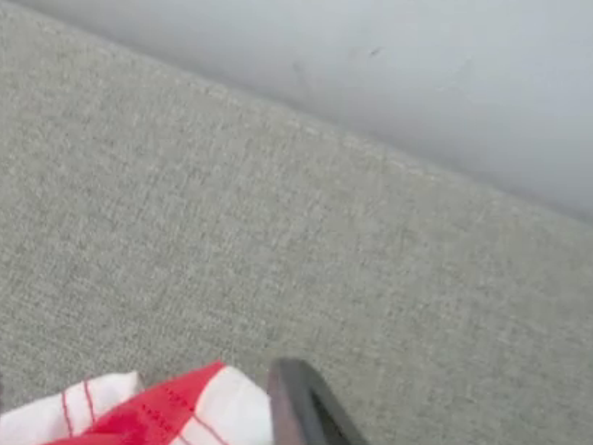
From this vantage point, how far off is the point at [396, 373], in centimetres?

I'd say 19.0 cm.

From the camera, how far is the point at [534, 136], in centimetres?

Its depth is about 31.7 cm.

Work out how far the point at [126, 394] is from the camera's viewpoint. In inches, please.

Roughly 6.3 in.

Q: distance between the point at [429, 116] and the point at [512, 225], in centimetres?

11.1 cm or so.

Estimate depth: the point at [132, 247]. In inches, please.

The camera is 7.4 in from the point at [132, 247].

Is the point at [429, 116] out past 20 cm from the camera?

yes

